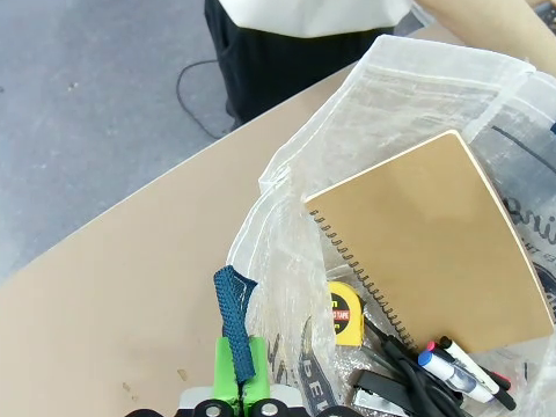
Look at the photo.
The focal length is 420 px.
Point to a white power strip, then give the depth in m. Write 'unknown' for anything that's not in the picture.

unknown

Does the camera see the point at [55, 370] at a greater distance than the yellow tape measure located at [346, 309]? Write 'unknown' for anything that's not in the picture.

Yep.

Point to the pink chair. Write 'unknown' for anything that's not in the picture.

unknown

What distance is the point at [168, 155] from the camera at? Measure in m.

1.47

